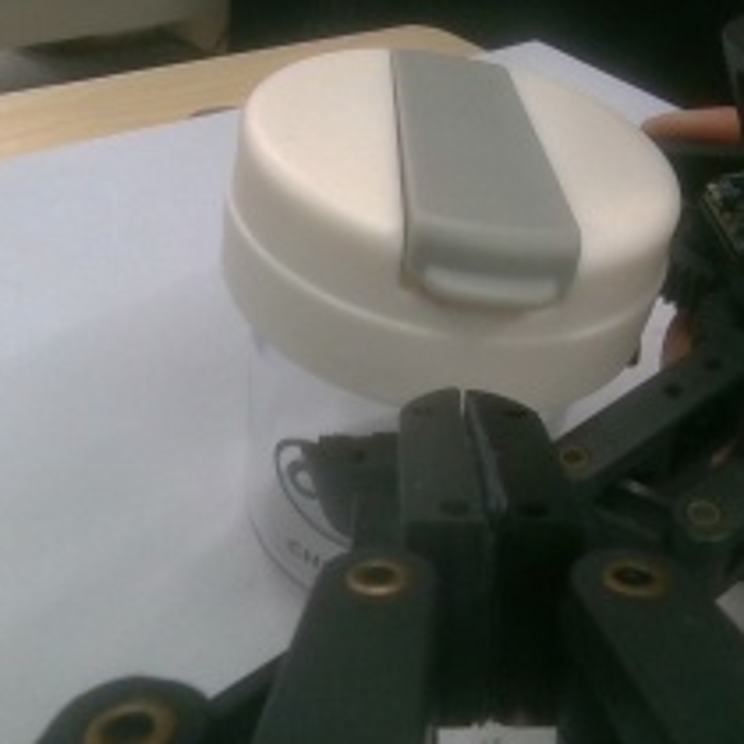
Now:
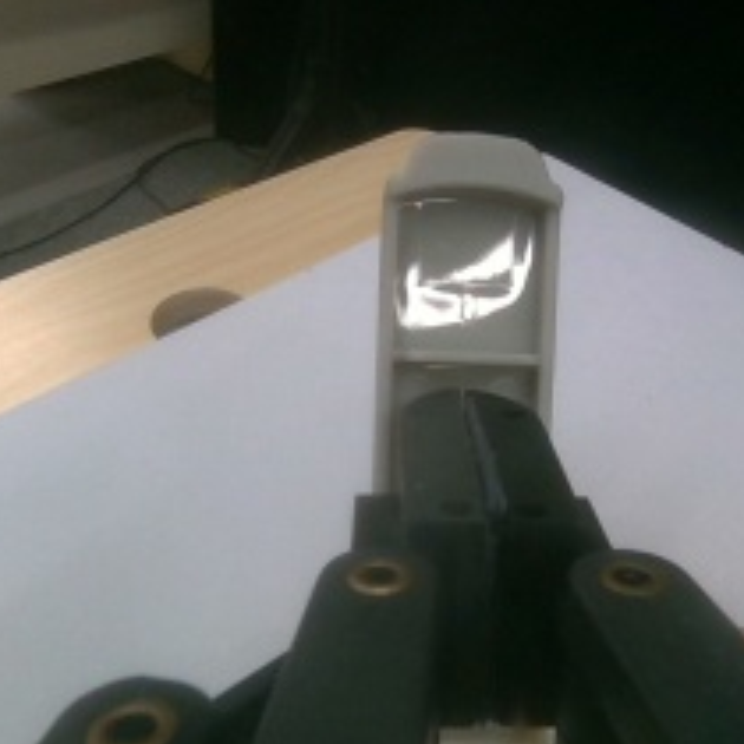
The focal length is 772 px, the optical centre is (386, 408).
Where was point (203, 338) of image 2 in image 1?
[232, 121]
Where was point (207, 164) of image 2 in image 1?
hidden
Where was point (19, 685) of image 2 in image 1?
[80, 301]
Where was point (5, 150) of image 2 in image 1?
hidden
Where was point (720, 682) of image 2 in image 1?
on the gripper
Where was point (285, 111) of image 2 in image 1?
hidden
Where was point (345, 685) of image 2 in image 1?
on the gripper
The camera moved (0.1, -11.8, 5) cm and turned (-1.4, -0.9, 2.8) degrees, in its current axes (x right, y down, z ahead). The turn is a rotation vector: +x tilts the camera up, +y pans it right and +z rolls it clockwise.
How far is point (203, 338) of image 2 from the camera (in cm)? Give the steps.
Match in image 1: (232, 121)
Lens distortion: small
Without the rotation = (232, 121) rotated by (1.4, 0.9, -2.8) degrees = (229, 108)
Shift in y = 108 - 338 = -230 px
Pixels from centre = 108 - 408 = -300 px
Depth = (focal length * move down - pixels from centre * move ahead) / shift = (772 * (-11.8) - (-300) * 5) / (-230) = (-9109.6 - (-1500)) / (-230) = -7609.6 / (-230) = 33.1 cm
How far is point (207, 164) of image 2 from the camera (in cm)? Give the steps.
Match in image 1: hidden, so can't triangulate
Depth ~ 173.9 cm
